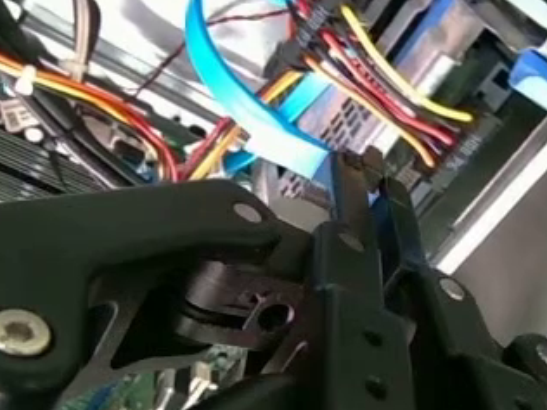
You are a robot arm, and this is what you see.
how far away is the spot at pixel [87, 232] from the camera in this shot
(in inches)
around 3.6 in

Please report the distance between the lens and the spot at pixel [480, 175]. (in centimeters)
around 18.8 cm

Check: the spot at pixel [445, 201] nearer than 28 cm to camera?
yes

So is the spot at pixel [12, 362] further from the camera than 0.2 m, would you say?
no

